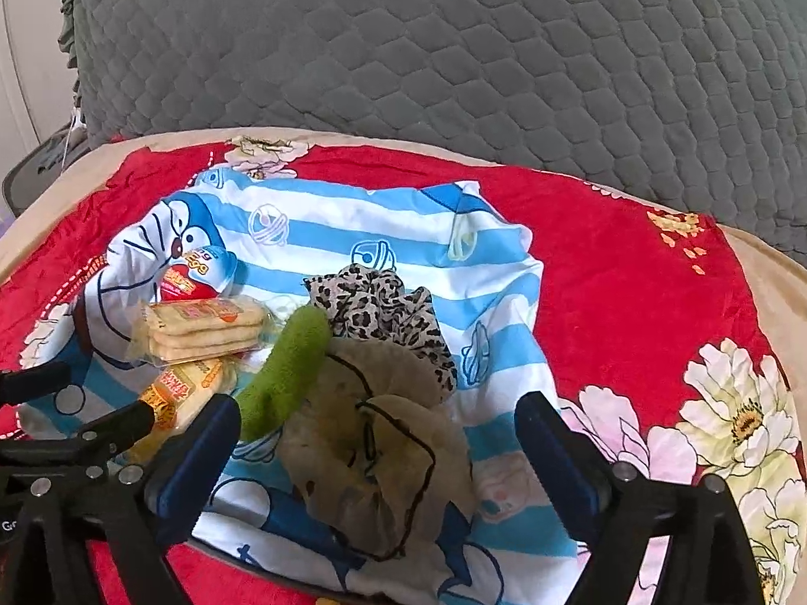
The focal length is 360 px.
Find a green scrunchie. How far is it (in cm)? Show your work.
Position in the image: (286, 373)
Endpoints: (264, 363), (307, 392)
Apparent size = √((307 - 264)² + (392 - 363)²) = 52 px
Real size ≈ 2.5 cm
Depth = focal length · real size / apparent size = 360 · 2.5 / 52 = 17.3 cm
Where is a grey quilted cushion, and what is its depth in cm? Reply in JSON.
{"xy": [443, 18], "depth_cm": 34.6}
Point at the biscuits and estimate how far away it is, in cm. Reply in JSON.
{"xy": [203, 329], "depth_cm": 19.1}
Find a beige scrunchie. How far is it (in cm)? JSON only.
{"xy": [378, 444], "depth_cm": 15.9}
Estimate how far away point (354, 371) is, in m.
0.173
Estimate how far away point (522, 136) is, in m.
0.423
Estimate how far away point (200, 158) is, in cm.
38.4
